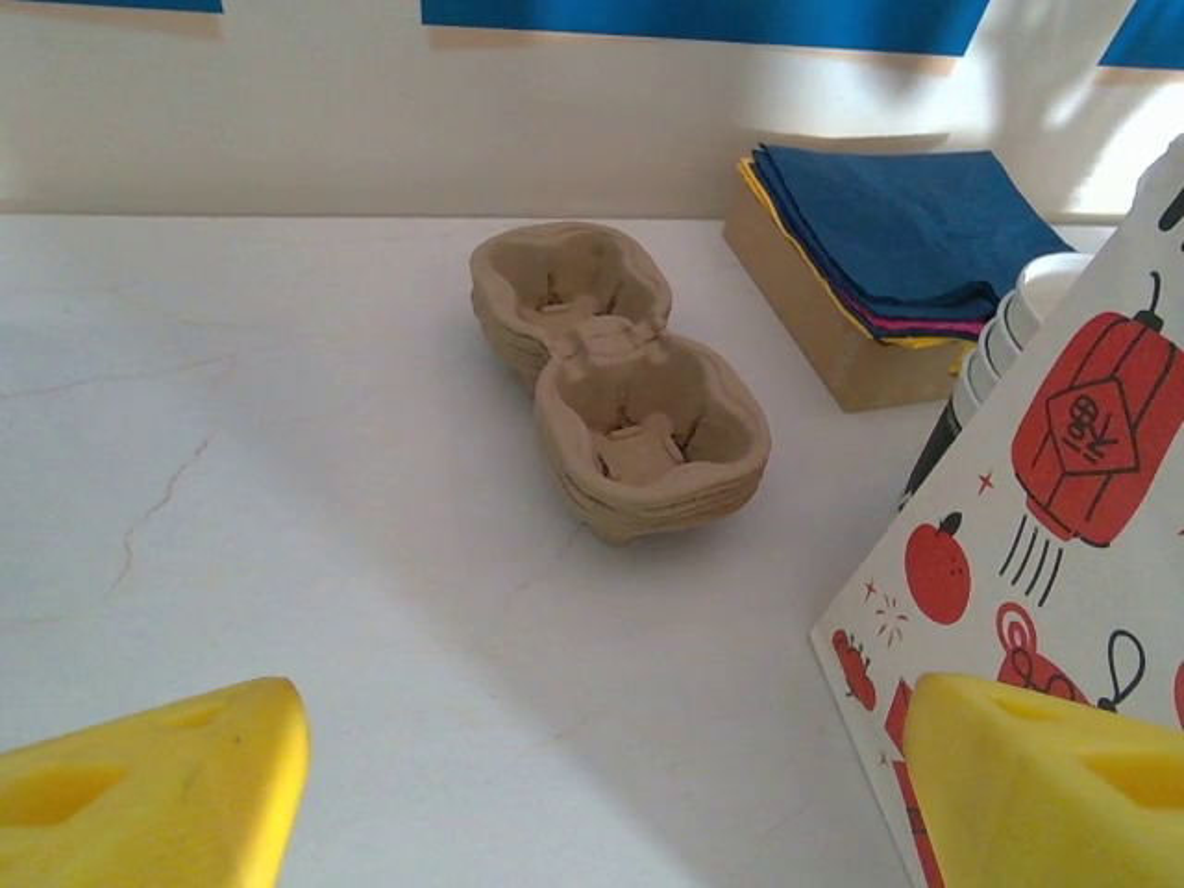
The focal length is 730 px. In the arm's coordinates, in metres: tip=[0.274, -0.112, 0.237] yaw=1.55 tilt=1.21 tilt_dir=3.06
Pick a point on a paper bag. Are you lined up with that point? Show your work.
Paper bag: at (1029, 568)
Where the gripper would land if it went straight down: below the picture
Error right in the picture ≈ 0.140 m
Error up in the picture ≈ 0.082 m
Picture right, in the arm's axes = (cos(yaw), sin(yaw)) = (cos(1.55), sin(1.55)) = (0.021, 1.000)
Picture up, in the arm's axes = (-sin(yaw), cos(yaw)) = (-1.000, 0.021)
Move = error right * picture right + error up * picture up = 0.140 * (0.021, 1.000) + 0.082 * (-1.000, 0.021) = (-0.079, 0.142) m
Target = tip + move = (0.274, -0.112) + (-0.079, 0.142) = (0.195, 0.030) m
Length of the move = sqrt((-0.079)^2 + 0.142^2) = 0.162 m
Lined up (within 0.02 m)? 0.162 >= 0.02, so no
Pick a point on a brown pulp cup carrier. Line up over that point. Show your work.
Brown pulp cup carrier: at (652, 426)
Where the gripper would land if it went straight down: below the picture
Error right in the picture ≈ 0.056 m
Error up in the picture ≈ 0.240 m
Picture right, in the arm's axes = (cos(yaw), sin(yaw)) = (cos(1.55), sin(1.55)) = (0.021, 1.000)
Picture up, in the arm's axes = (-sin(yaw), cos(yaw)) = (-1.000, 0.021)
Move = error right * picture right + error up * picture up = 0.056 * (0.021, 1.000) + 0.240 * (-1.000, 0.021) = (-0.239, 0.061) m
Target = tip + move = (0.274, -0.112) + (-0.239, 0.061) = (0.035, -0.051) m
Length of the move = sqrt((-0.239)^2 + 0.061^2) = 0.247 m
Already lined up (within 0.02 m)? 0.247 >= 0.02, so no
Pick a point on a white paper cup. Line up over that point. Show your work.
White paper cup: at (1046, 278)
Where the gripper would land if it went straight down: below the picture
Error right in the picture ≈ 0.200 m
Error up in the picture ≈ 0.221 m
Picture right, in the arm's axes = (cos(yaw), sin(yaw)) = (cos(1.55), sin(1.55)) = (0.021, 1.000)
Picture up, in the arm's axes = (-sin(yaw), cos(yaw)) = (-1.000, 0.021)
Move = error right * picture right + error up * picture up = 0.200 * (0.021, 1.000) + 0.221 * (-1.000, 0.021) = (-0.217, 0.205) m
Target = tip + move = (0.274, -0.112) + (-0.217, 0.205) = (0.057, 0.093) m
Length of the move = sqrt((-0.217)^2 + 0.205^2) = 0.299 m
Already lined up (within 0.02 m)? 0.299 >= 0.02, so no
